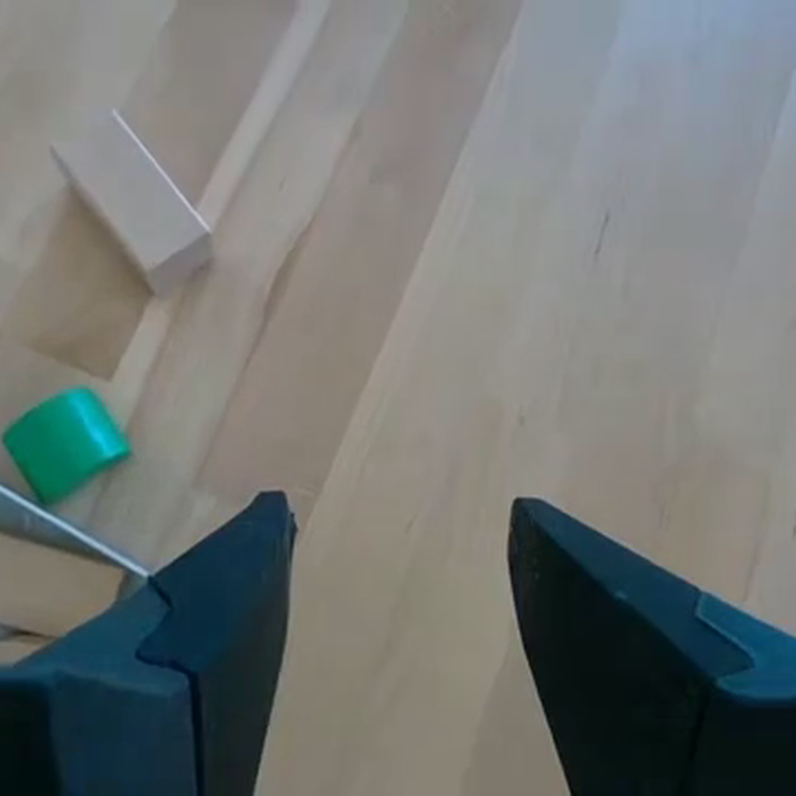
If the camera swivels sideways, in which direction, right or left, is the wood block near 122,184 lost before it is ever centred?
Right
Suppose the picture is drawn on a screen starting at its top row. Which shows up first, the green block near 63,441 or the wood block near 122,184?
The wood block
